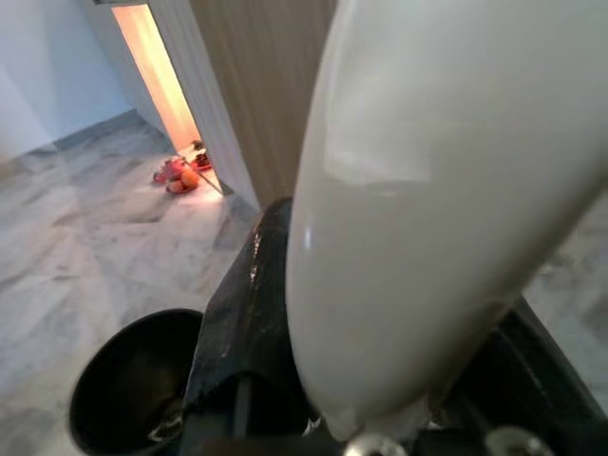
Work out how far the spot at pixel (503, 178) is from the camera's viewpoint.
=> 5.5 centimetres
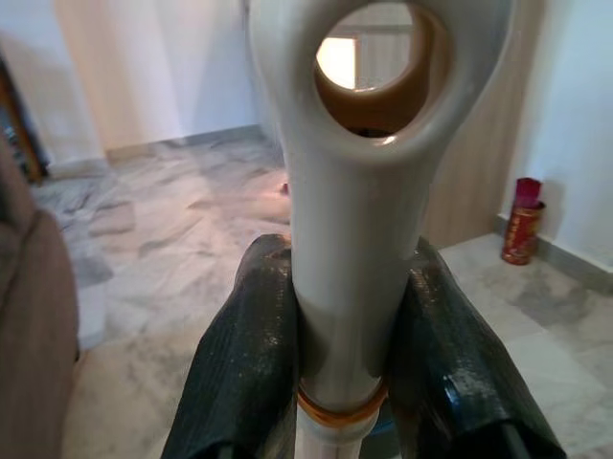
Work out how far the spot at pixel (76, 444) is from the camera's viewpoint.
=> 86.6 centimetres
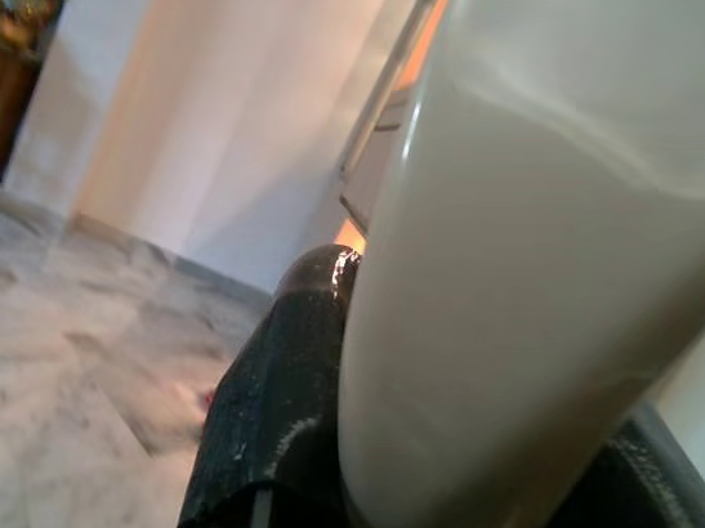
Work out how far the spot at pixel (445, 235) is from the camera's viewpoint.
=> 6.2 centimetres
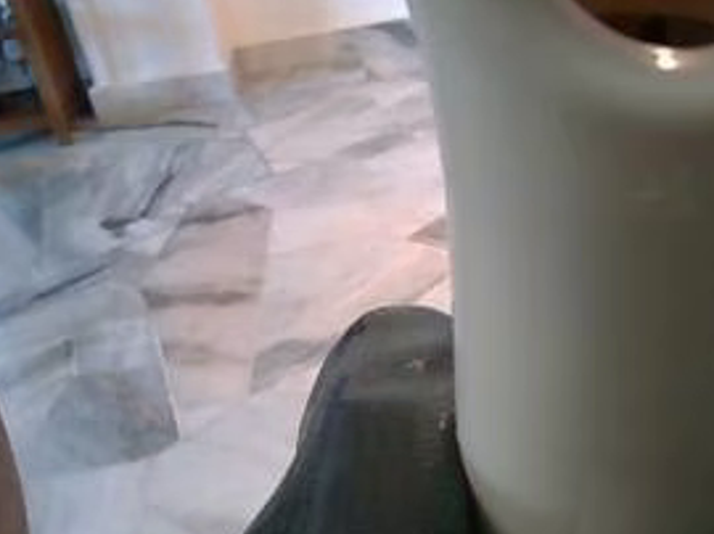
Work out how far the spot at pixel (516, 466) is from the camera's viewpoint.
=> 6.8 centimetres
